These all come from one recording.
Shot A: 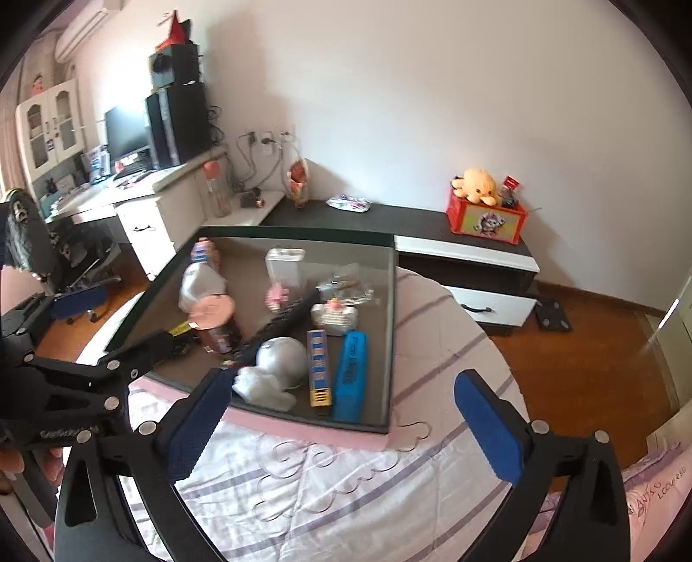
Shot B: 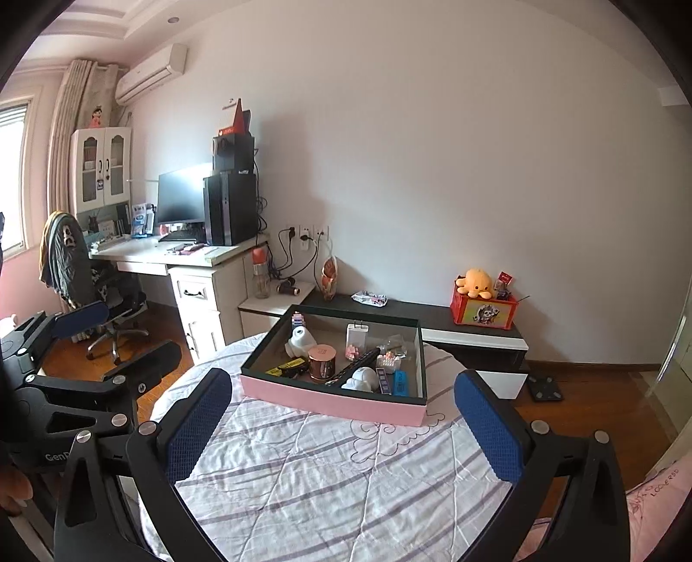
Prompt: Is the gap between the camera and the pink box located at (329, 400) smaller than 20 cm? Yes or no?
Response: no

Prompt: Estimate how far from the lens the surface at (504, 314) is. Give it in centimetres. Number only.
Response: 118.3

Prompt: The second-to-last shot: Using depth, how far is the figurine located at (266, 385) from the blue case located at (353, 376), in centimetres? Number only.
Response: 7.6

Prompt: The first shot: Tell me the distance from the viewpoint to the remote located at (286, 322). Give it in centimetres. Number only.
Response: 25.5

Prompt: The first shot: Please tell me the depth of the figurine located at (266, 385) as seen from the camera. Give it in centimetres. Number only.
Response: 18.4

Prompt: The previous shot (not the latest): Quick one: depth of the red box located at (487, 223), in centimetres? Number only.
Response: 96.3

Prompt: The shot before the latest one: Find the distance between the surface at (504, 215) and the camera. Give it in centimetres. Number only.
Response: 91.6

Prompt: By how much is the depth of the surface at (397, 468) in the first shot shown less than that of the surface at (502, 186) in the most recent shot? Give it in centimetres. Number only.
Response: 97.2

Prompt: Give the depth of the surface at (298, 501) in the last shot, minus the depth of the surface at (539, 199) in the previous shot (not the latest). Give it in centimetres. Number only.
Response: -76.3

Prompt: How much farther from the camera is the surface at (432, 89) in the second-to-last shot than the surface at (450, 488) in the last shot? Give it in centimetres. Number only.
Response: 56.4

